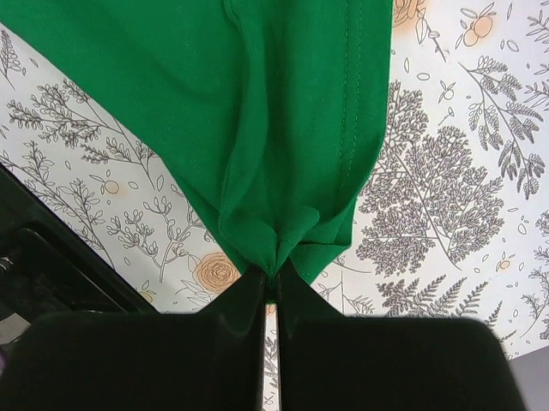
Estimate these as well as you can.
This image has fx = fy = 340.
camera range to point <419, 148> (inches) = 8
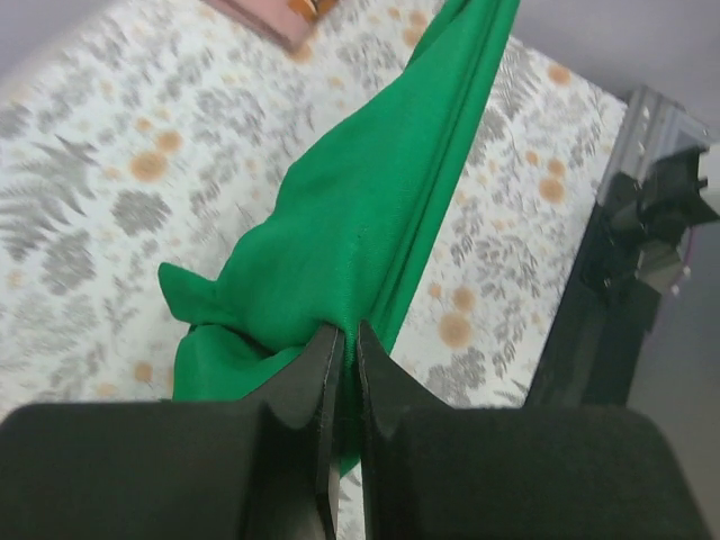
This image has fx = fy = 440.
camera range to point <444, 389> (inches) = 20
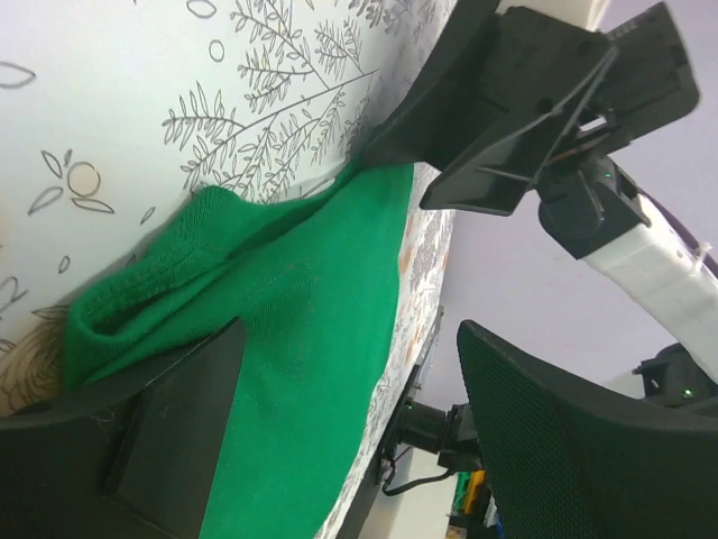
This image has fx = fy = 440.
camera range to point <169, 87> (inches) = 4
